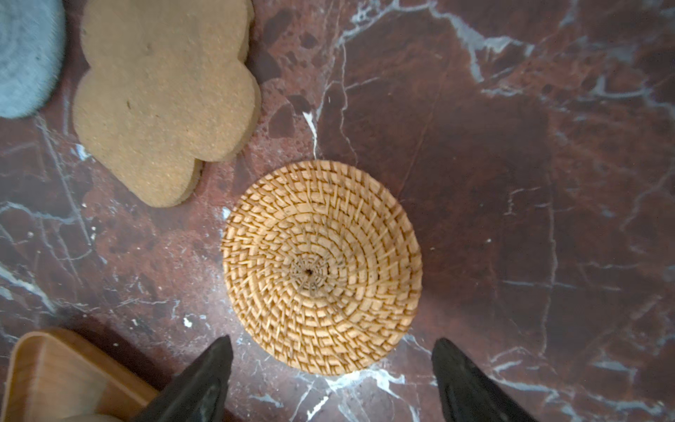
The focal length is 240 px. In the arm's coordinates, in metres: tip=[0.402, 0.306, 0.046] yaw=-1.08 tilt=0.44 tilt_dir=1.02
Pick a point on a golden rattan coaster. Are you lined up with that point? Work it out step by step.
Golden rattan coaster: at (322, 261)
Spot straight below the gripper: (338, 312)
Gap right in the picture: about -0.009 m
Gap up in the picture: about 0.025 m
Picture right, in the arm's axes = (cos(yaw), sin(yaw)) = (cos(-1.08), sin(-1.08)) = (0.471, -0.882)
Picture up, in the arm's axes = (-sin(yaw), cos(yaw)) = (0.882, 0.471)
Move = gap right * picture right + gap up * picture up = -0.009 * (0.471, -0.882) + 0.025 * (0.882, 0.471) = (0.018, 0.020) m
New position = tip + move = (0.402, 0.306) + (0.018, 0.020) = (0.420, 0.326) m
Length of the move = sqrt(0.018^2 + 0.020^2) = 0.027 m
Lined up (within 0.02 m)? 0.027 >= 0.02, so no
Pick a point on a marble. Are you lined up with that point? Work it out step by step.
Marble: at (502, 109)
Spot straight below the gripper: (338, 312)
Gap right in the picture: about 0.070 m
Gap up in the picture: about 0.092 m
Picture right, in the arm's axes = (cos(yaw), sin(yaw)) = (cos(-1.08), sin(-1.08)) = (0.471, -0.882)
Picture up, in the arm's axes = (-sin(yaw), cos(yaw)) = (0.882, 0.471)
Move = gap right * picture right + gap up * picture up = 0.070 * (0.471, -0.882) + 0.092 * (0.882, 0.471) = (0.114, -0.018) m
New position = tip + move = (0.402, 0.306) + (0.114, -0.018) = (0.516, 0.288) m
Length of the move = sqrt(0.114^2 + (-0.018)^2) = 0.115 m
Lined up (within 0.02 m)? 0.115 >= 0.02, so no
